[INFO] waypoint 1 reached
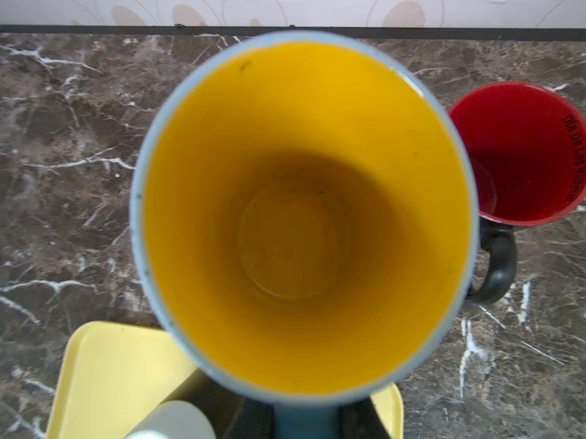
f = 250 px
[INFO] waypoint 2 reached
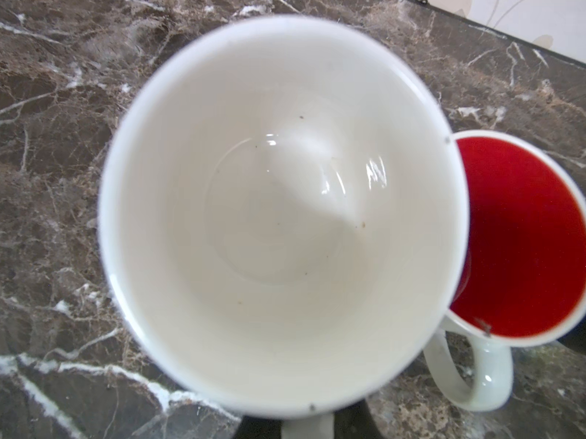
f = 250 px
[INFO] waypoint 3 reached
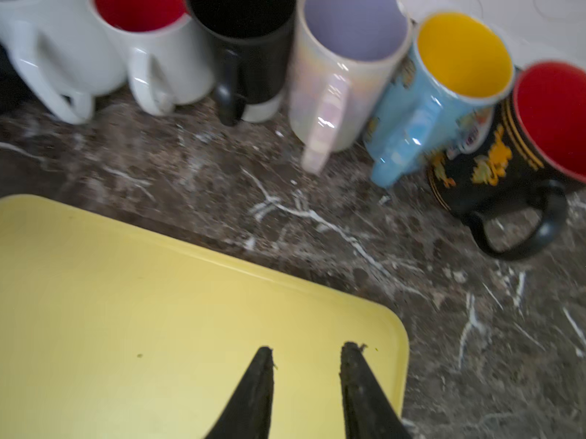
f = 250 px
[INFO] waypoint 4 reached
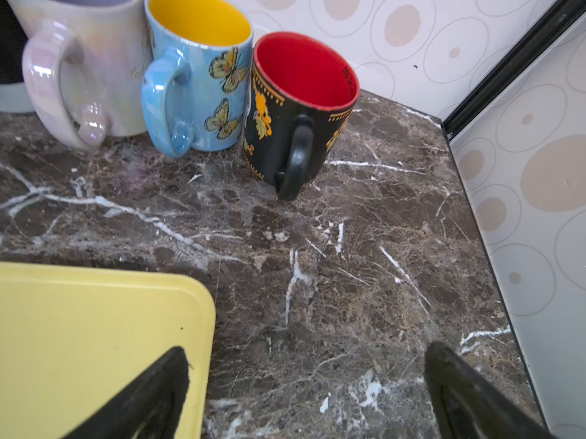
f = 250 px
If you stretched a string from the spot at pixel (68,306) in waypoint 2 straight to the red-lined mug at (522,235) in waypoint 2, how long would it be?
274 millimeters.
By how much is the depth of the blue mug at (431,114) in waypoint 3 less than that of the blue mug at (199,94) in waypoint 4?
47 millimeters.
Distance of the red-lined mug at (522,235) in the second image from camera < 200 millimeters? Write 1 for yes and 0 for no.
1
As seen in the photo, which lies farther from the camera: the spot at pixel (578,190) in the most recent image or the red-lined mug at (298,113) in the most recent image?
The spot at pixel (578,190) in the most recent image.
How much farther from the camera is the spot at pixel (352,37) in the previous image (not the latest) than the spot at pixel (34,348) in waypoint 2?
53 millimeters.
